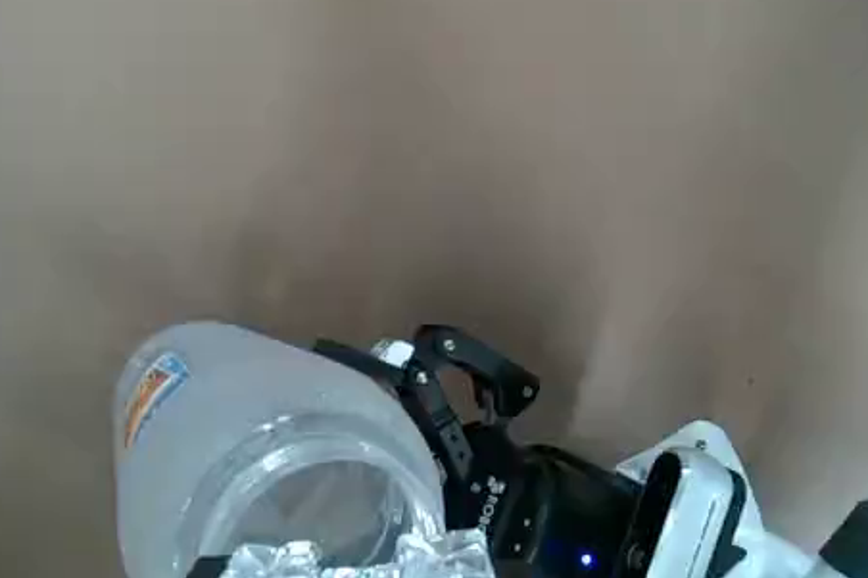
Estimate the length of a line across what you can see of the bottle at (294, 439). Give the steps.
Real size ≈ 8.5 cm
Endpoints: (118, 483), (405, 413)
Apparent size = √((405 − 118)² + (483 − 413)²) = 295 px
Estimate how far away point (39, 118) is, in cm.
35.2
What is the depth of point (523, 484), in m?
0.331
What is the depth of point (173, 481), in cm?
18.2
